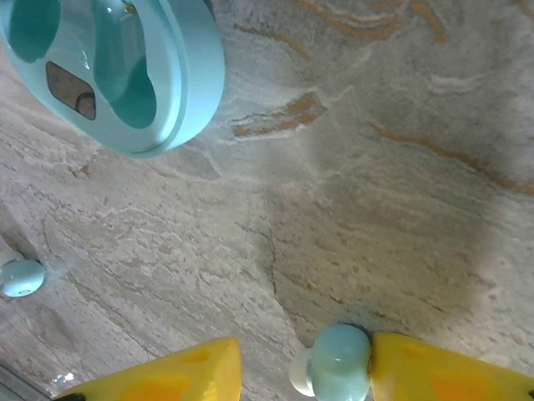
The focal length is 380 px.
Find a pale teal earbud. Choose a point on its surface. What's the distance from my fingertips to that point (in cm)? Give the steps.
Where the fingertips would meet: at (306, 352), depth ≈ 9.3 cm
Pale teal earbud: at (330, 371), depth ≈ 8.5 cm
Forward = object depth - fingertip depth = 8.5 - 9.3 = -0.8 cm
Right of the fingertips ≈ 0.5 cm
Down from the fingertips ≈ 0.1 cm
Distance = √(forward² + right² + down²) = √((-0.8)² + 0.5² + 0.1²) = 0.9 cm
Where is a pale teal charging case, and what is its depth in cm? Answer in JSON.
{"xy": [121, 54], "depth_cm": 7.7}
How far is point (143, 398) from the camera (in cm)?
7.1
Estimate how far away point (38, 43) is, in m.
0.085
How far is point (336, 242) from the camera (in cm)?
8.8
